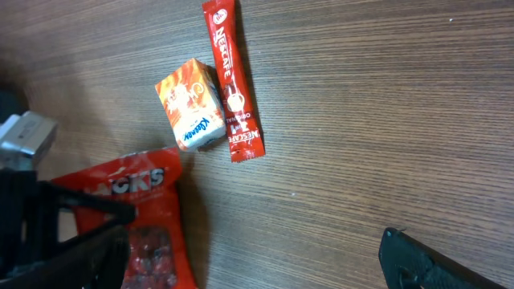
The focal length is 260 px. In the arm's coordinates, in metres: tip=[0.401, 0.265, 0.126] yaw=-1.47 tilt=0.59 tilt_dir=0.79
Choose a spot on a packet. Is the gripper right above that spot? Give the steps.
Packet: pixel (132, 180)
Going straight down, the gripper lands at: (317, 188)
Error right in the image ≈ -0.168 m
Error up in the image ≈ 0.002 m
Image right, in the arm's axes = (cos(yaw), sin(yaw)) = (cos(-1.47), sin(-1.47)) = (0.101, -0.995)
Image up, in the arm's axes = (-sin(yaw), cos(yaw)) = (0.995, 0.101)
Move = error right × image right + error up × image up = -0.168 × (0.101, -0.995) + 0.002 × (0.995, 0.101) = (-0.015, 0.167) m
Target = tip + move = (0.401, 0.265) + (-0.015, 0.167) = (0.386, 0.432) m
Length of the move = √((-0.015)² + 0.167²) = 0.168 m
Lined up (within 0.02 m)? 0.168 ≥ 0.02, so no
